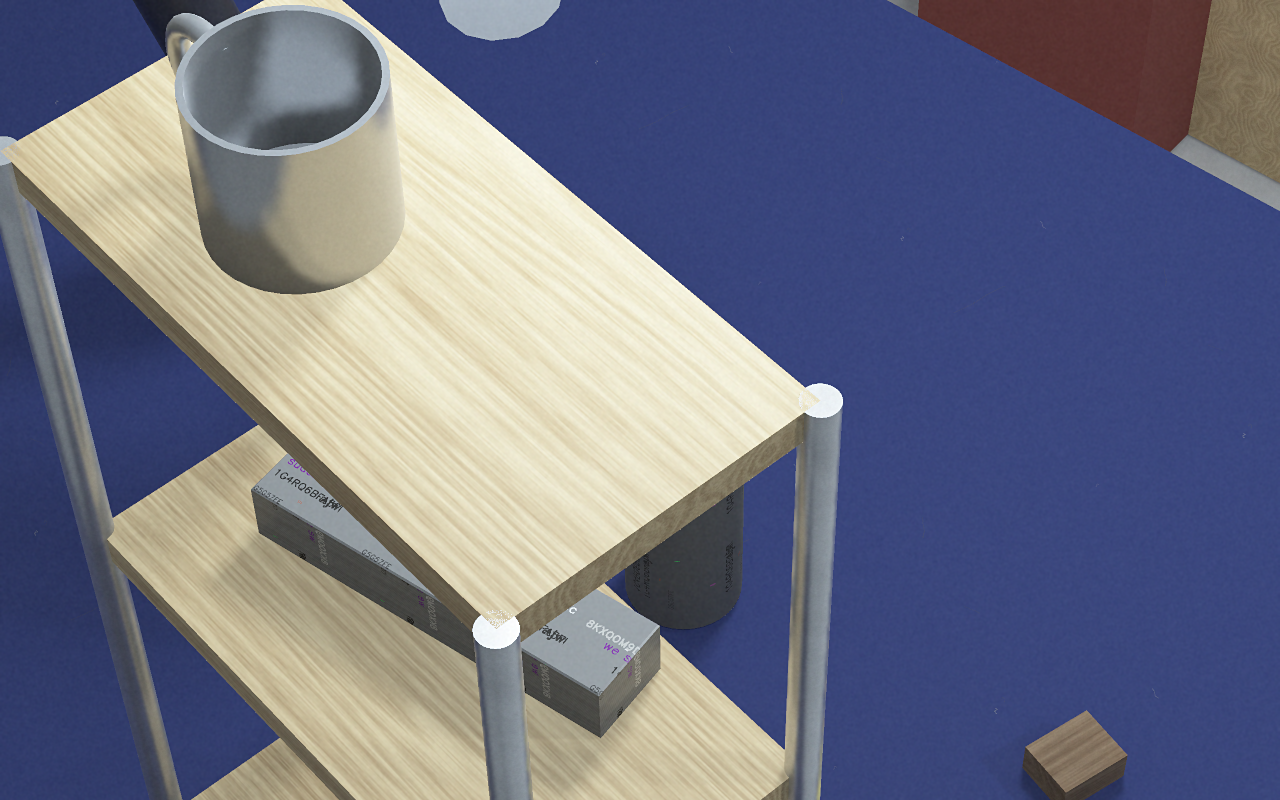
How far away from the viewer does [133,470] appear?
5.779 feet

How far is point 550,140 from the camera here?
192.9cm

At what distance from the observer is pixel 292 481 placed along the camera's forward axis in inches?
53.93

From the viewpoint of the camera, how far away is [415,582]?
4.371 ft

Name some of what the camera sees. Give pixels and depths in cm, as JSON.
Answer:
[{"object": "block", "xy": [1074, 759], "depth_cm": 160.0}]

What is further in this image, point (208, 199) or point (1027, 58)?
point (1027, 58)

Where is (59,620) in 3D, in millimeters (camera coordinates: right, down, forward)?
(-327, 124, 1693)

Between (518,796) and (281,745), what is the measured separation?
518mm

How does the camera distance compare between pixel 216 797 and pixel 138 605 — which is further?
pixel 138 605

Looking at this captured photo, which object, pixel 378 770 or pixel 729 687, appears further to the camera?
pixel 729 687

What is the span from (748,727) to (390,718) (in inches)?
6.23

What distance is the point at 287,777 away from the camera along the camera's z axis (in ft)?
5.262

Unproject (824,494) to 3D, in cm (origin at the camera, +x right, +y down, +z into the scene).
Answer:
(7.0, 3.6, 114.6)

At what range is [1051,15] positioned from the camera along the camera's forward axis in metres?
2.782

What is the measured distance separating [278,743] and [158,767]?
93 mm

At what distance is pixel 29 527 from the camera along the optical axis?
5.695 ft

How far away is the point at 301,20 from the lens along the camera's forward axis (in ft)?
3.765

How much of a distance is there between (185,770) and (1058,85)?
4.775 feet
